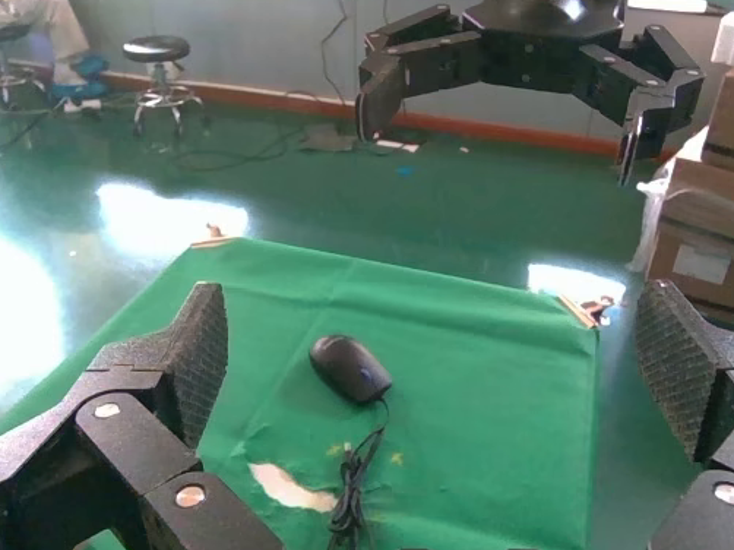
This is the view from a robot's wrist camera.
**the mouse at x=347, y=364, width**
The mouse at x=347, y=364: about 2 inches.

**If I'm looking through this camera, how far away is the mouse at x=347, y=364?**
Approximately 27 inches.

